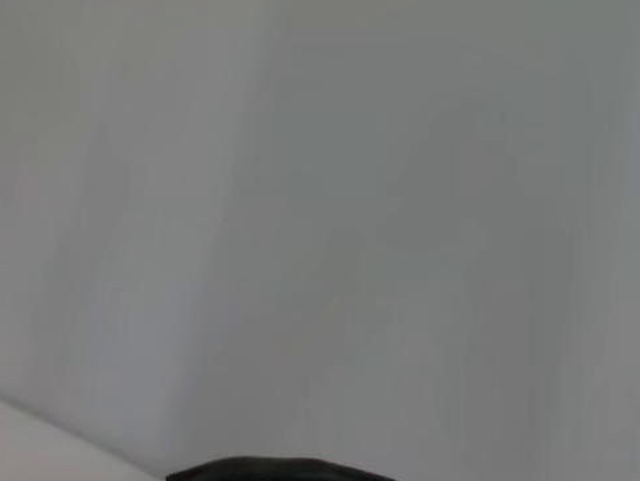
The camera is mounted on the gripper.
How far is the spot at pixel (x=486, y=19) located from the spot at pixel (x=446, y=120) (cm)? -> 6.3 centimetres
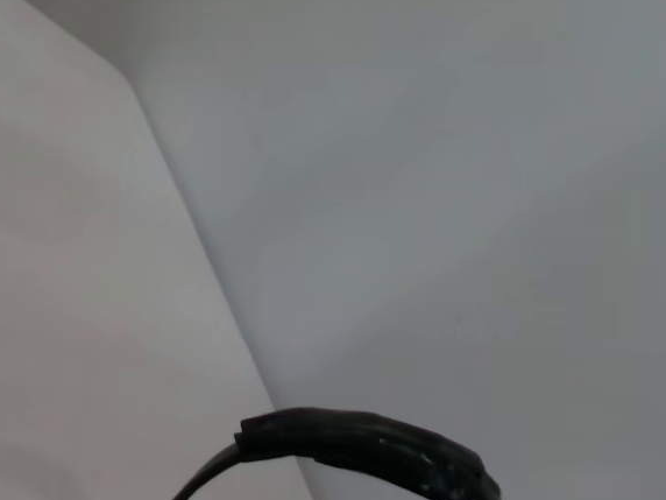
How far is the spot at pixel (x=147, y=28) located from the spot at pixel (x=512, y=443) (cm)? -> 58.5 centimetres
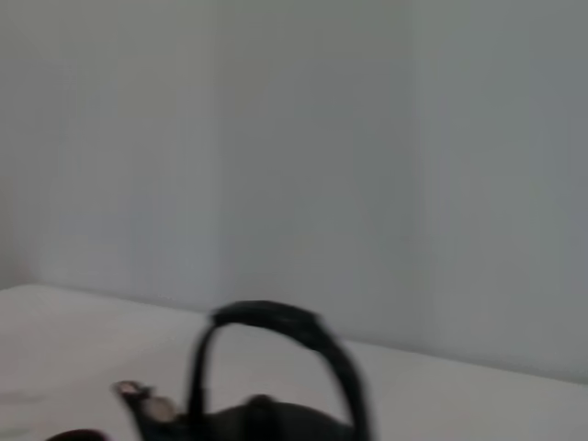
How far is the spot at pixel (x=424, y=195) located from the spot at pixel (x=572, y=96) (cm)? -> 16.7 centimetres
